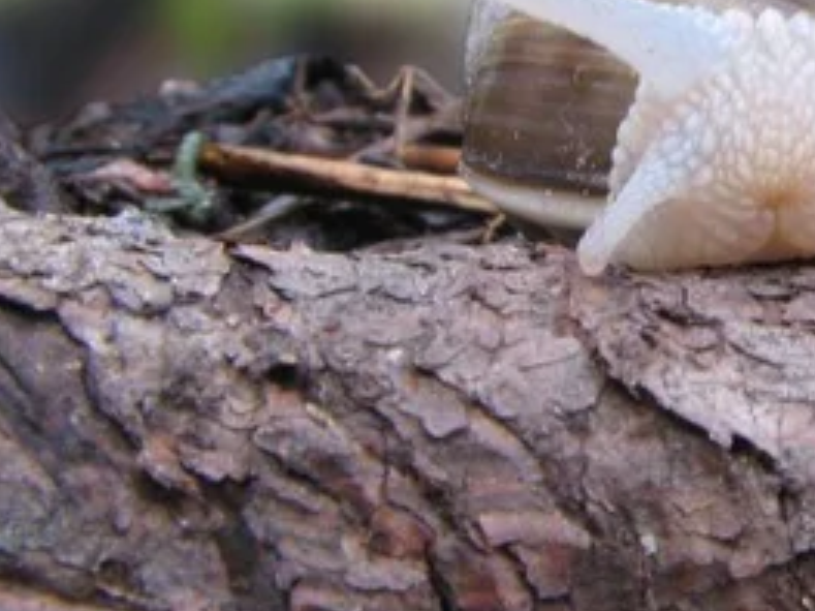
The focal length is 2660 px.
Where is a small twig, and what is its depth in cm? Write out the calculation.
Pixel: (336, 178)
Edge pixels: (202, 159), (494, 206)
Apparent size = sqrt((494 - 202)**2 + (206 - 159)**2) = 296 px
Real size ~ 2.1 cm
Distance from the camera = focal length * real size / apparent size = 2660 * 2.1 / 296 = 18.9 cm
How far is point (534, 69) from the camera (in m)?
0.17
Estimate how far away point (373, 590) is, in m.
0.14
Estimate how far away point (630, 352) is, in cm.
14.2
